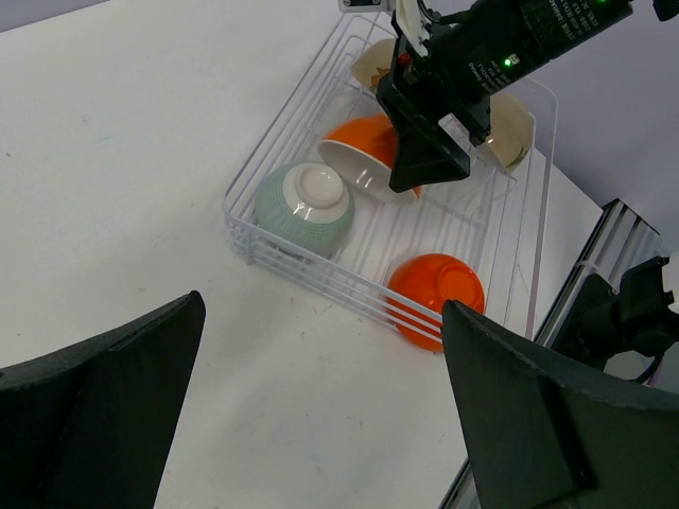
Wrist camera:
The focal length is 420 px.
how far forward along the gripper's pointing direction is the glossy orange bowl at pixel (359, 148) relative to the finger tips
Measure in centimeters. Answer: 22.4
Exercise: find the lateral displacement from the fingertips to the glossy orange bowl at pixel (359, 148). Measure in centimeters. Answer: right: 2.1
Are my finger tips less than 10 cm off from the pale mint bowl at pixel (289, 223)? (yes/no) Answer: No
